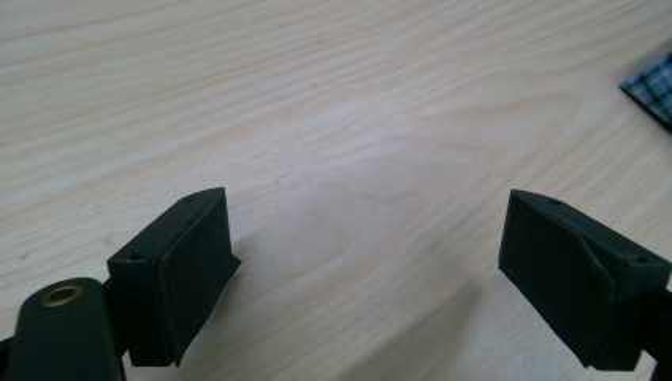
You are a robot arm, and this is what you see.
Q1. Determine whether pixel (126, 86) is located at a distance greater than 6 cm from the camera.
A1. Yes.

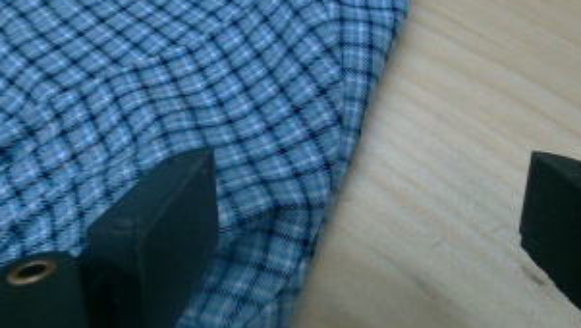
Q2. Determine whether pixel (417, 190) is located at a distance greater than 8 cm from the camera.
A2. Yes.

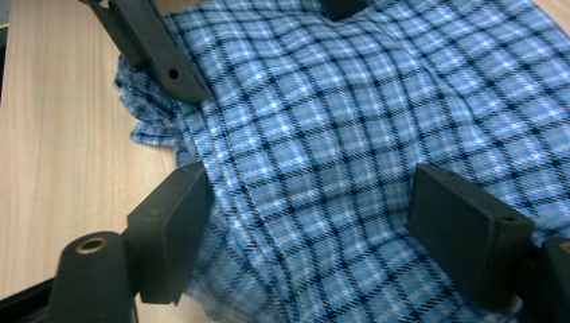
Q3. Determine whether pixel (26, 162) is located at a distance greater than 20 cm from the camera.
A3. No.

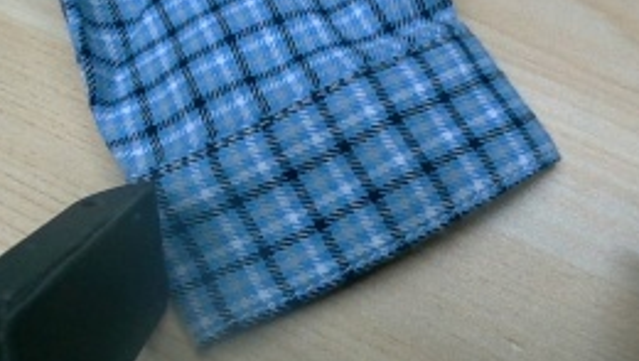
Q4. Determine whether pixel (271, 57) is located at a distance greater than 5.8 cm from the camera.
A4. Yes.

